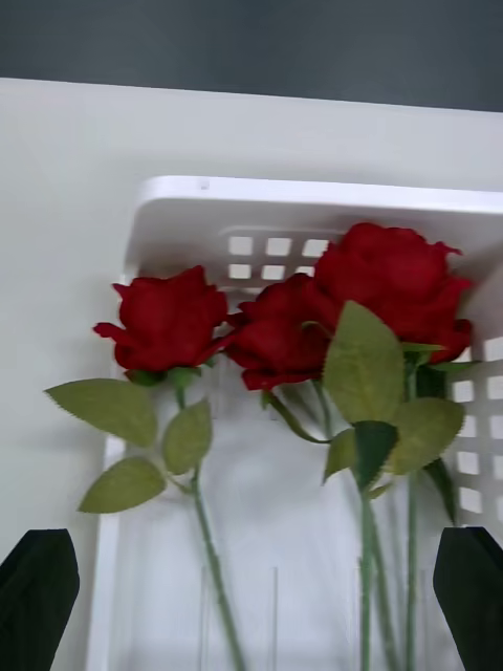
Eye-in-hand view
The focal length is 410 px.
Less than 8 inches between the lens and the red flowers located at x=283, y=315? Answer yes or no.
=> no
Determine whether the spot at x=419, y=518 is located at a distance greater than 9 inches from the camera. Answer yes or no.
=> yes
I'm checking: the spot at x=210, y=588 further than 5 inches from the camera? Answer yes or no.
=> yes
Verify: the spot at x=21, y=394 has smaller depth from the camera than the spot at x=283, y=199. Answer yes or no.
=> no
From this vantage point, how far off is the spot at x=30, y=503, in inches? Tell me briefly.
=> 12.0 inches, roughly.
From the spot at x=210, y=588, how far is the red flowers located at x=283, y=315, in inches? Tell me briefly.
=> 7.8 inches or so.
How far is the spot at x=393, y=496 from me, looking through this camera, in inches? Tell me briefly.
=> Looks like 11.7 inches.
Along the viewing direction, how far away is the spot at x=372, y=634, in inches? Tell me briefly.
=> Depth: 11.1 inches.
